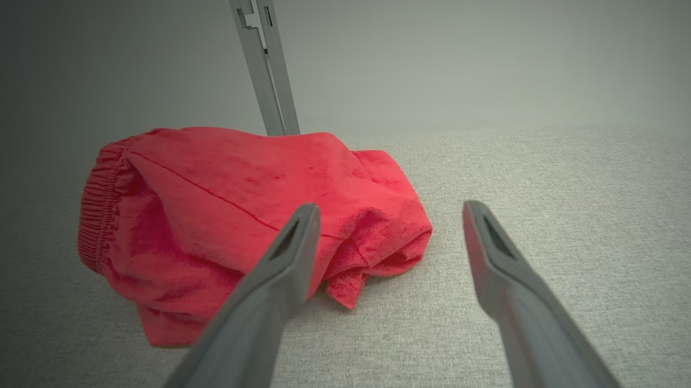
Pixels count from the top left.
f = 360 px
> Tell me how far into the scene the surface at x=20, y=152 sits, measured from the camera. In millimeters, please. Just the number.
864
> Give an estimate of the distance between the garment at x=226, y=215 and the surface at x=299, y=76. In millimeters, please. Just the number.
578
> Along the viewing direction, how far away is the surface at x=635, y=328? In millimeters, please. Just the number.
187
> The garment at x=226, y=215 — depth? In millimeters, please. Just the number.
205
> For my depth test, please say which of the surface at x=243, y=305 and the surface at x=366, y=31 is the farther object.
surface at x=366, y=31
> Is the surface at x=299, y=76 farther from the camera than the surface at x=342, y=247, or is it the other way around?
surface at x=299, y=76
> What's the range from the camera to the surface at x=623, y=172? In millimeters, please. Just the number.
314
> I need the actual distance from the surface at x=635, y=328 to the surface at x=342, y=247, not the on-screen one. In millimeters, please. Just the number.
174
